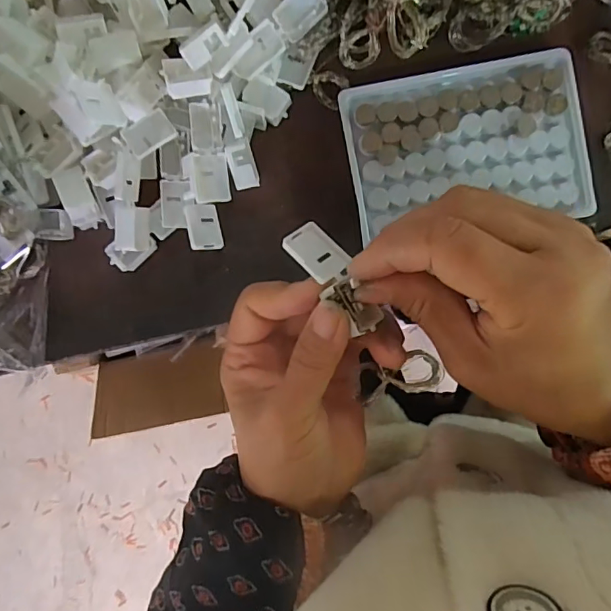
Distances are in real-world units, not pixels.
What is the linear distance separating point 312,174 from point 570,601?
23.5cm

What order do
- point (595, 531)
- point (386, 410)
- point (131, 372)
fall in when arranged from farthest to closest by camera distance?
point (131, 372) > point (386, 410) > point (595, 531)

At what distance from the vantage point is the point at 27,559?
1010 mm

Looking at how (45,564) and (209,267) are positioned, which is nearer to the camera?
(209,267)

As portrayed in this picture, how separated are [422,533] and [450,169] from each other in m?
0.19

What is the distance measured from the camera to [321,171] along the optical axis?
11.67 inches

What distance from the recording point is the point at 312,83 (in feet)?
0.96

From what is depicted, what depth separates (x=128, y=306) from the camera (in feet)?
0.98

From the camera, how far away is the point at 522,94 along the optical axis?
282 millimetres

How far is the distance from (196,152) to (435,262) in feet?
0.53

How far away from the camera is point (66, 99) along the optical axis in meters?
0.26

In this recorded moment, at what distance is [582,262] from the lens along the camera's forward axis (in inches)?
6.72

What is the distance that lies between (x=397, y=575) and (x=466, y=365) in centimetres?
9.5

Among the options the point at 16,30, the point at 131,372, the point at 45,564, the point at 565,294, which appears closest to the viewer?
the point at 565,294

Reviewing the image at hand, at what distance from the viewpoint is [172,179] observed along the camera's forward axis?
0.29m

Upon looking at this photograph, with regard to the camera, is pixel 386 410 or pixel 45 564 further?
pixel 45 564

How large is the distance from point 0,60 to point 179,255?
130 millimetres

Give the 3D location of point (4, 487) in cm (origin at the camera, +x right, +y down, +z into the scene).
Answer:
(-64.9, 39.1, 104.9)

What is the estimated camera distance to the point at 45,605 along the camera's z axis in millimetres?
1018

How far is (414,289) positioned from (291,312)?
5.9 cm

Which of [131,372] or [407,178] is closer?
[407,178]

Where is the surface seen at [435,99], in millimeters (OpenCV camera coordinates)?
(72, -115, 282)

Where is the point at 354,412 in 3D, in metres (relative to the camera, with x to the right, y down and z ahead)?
(0.026, 0.056, 0.260)
